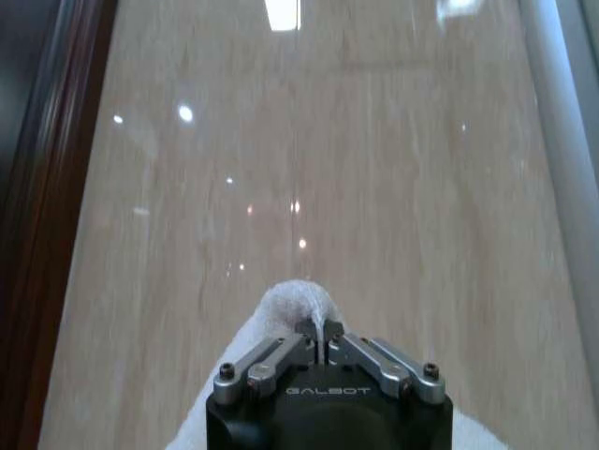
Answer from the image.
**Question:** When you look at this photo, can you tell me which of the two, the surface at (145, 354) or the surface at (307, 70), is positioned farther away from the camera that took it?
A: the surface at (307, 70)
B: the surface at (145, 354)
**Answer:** A: the surface at (307, 70)

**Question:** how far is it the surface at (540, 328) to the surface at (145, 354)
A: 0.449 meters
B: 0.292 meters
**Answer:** A: 0.449 meters

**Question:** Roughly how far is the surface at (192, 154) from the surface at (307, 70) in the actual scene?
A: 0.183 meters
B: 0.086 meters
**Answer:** A: 0.183 meters

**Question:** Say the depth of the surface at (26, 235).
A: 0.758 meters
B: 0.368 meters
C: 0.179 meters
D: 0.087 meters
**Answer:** B: 0.368 meters

